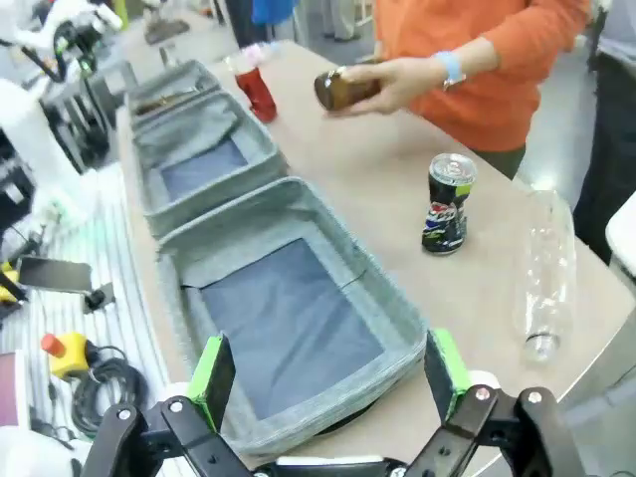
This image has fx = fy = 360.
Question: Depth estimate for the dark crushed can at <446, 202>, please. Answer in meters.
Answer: 0.405 m

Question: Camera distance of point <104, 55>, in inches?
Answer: 77.6 in

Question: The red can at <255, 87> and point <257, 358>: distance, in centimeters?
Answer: 52.8 cm

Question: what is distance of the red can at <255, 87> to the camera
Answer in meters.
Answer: 0.680 m

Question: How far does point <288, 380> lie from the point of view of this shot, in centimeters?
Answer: 38.0 cm

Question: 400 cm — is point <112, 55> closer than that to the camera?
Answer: yes

